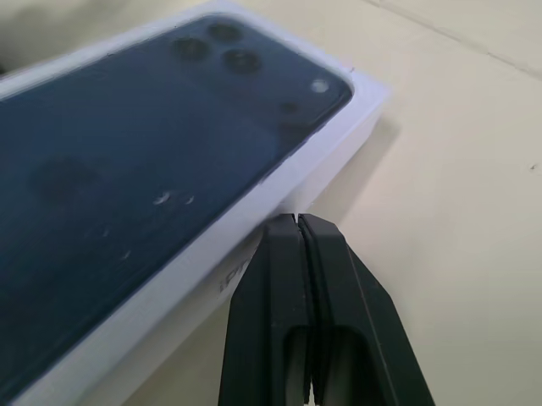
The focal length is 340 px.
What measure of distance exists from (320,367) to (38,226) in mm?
69

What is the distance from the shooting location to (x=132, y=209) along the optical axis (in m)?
0.081

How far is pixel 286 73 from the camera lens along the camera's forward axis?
0.389ft

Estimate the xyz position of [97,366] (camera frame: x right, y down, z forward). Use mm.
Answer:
(-33, 32, 64)

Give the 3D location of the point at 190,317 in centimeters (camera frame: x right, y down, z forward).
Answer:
(-2.0, 3.1, 9.0)

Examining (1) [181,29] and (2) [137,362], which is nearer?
(2) [137,362]

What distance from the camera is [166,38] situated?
12.2cm

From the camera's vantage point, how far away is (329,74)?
4.73 inches

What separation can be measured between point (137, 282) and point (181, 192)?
0.025 metres

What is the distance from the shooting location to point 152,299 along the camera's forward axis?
72mm

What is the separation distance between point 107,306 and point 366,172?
0.353 ft

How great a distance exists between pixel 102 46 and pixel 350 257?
10.8cm

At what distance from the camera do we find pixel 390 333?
57 mm

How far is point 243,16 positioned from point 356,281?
0.392 ft

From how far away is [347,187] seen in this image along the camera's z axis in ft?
0.444

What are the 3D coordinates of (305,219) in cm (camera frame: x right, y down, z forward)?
(1.0, 0.4, 8.8)

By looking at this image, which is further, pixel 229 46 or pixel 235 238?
pixel 229 46

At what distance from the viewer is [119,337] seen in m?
0.067

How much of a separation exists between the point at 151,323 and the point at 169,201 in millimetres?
29

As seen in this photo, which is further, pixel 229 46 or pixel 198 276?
pixel 229 46

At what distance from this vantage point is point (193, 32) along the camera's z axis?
0.126m
